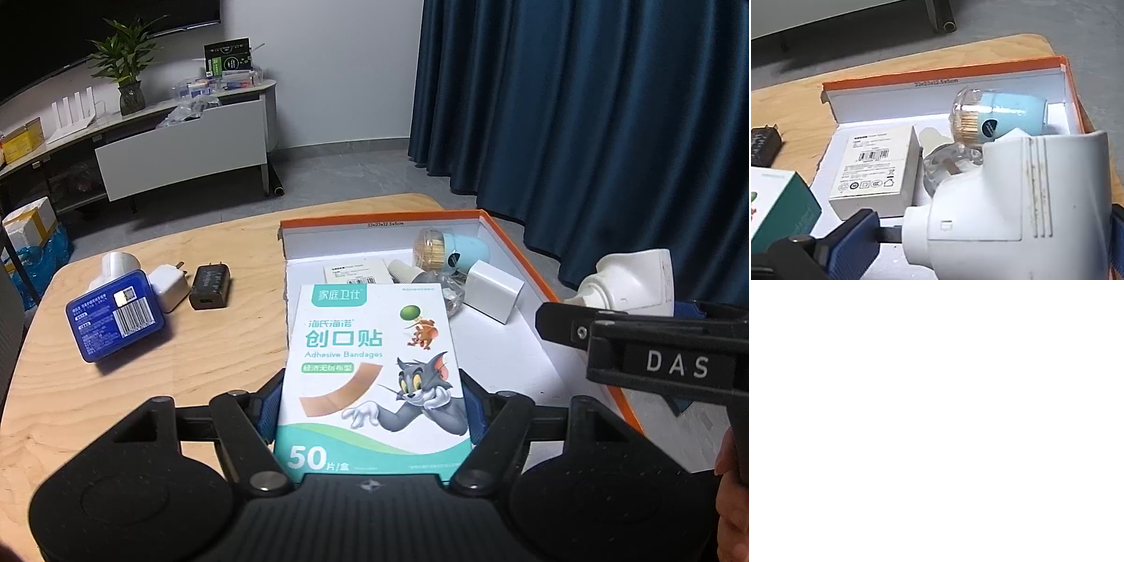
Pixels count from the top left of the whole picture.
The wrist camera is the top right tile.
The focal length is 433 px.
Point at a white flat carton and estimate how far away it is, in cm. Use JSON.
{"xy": [875, 172], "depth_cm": 30.8}
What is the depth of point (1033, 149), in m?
0.105
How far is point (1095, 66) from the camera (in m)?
1.145
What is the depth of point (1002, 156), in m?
0.109
